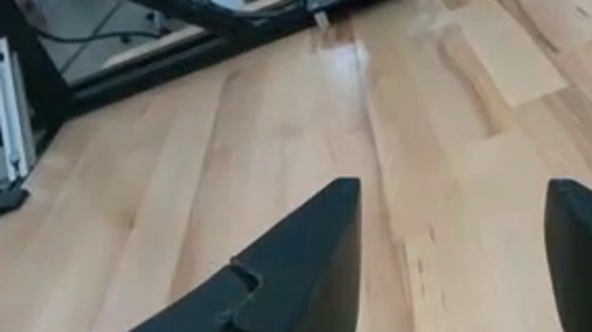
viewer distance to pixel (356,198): 4 inches
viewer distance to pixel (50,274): 20 inches
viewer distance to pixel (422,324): 12 inches
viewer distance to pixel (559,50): 18 inches
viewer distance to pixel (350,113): 20 inches
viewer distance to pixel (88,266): 19 inches
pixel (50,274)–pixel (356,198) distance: 17 inches
